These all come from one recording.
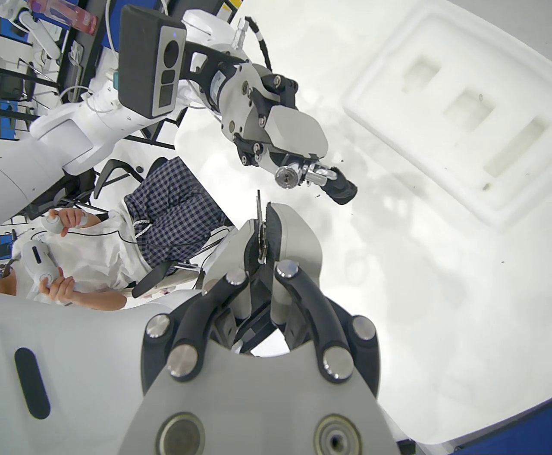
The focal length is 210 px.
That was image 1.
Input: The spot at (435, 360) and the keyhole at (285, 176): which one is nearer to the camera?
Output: The keyhole at (285, 176)
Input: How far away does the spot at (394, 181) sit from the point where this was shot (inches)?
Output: 14.4 in
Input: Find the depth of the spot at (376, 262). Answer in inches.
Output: 15.4 in
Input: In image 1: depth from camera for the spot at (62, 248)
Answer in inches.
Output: 27.6 in
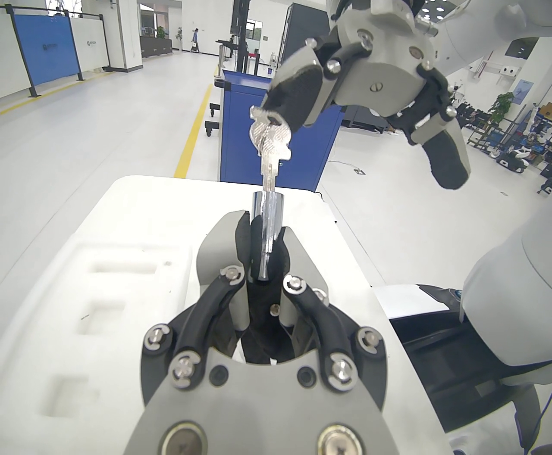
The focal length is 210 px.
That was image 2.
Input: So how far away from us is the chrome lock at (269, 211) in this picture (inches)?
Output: 4.5 in
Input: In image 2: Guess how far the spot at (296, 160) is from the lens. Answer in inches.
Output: 47.0 in
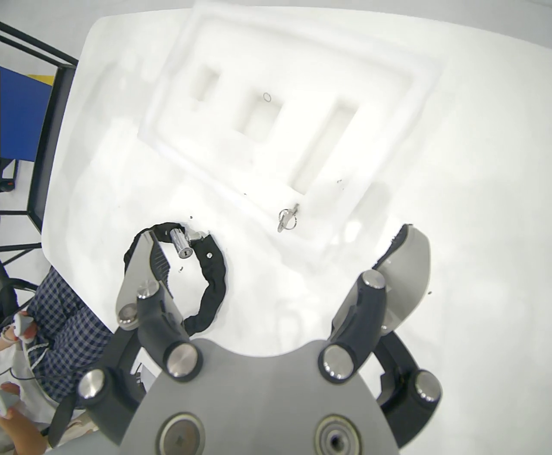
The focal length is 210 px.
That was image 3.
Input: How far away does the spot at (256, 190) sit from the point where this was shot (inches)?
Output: 9.2 in
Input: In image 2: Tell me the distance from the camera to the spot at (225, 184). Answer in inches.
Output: 24.7 in
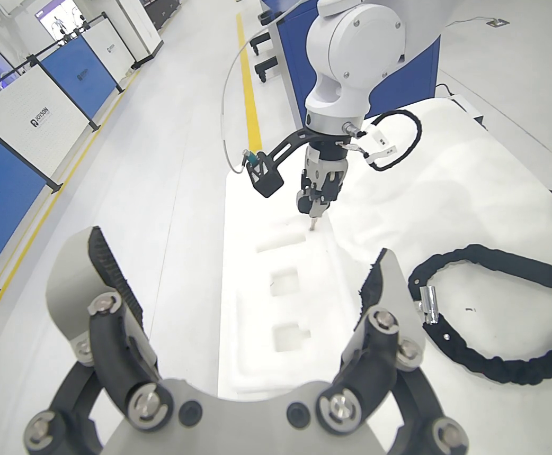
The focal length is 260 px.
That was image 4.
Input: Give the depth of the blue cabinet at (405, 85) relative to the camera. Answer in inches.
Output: 46.9 in
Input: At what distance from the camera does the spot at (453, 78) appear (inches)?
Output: 69.0 in
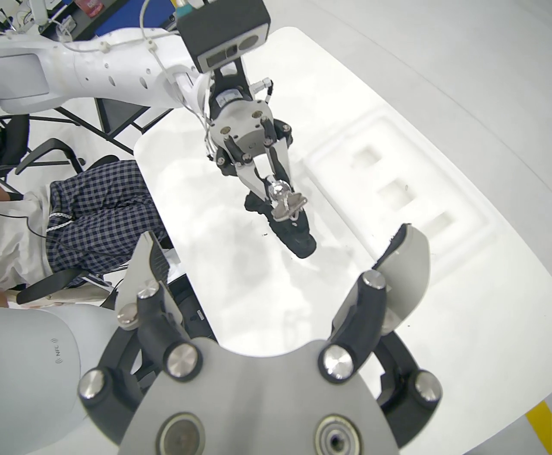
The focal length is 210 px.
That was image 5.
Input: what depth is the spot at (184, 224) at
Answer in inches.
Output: 20.3 in
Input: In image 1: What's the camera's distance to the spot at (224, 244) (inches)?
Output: 36.1 in
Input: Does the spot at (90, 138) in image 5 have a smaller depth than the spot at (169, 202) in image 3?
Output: No
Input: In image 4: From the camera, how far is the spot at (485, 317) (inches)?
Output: 13.9 in
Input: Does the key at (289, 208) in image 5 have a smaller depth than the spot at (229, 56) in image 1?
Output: Yes
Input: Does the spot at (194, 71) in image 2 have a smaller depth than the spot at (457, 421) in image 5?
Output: No
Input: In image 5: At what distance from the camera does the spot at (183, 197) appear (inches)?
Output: 20.9 in
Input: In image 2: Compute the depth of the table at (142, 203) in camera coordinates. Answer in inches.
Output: 19.6 in
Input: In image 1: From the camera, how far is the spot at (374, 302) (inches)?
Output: 15.7 in
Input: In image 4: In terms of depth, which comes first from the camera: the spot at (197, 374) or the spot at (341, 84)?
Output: The spot at (341, 84)
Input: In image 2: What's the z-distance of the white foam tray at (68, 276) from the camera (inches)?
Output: 11.7 in
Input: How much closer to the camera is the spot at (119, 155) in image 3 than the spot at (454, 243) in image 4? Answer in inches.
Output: 2.4 in
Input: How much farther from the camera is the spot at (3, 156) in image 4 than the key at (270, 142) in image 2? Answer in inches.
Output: 81.1 in
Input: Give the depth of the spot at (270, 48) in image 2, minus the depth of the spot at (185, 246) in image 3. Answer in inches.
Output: 200.2 in
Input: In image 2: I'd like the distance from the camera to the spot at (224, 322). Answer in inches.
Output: 3.3 in
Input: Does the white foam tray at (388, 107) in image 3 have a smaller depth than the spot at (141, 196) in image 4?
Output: Yes
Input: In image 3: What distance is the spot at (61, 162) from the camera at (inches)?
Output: 18.0 in
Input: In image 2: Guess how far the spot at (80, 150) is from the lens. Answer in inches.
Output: 69.7 in
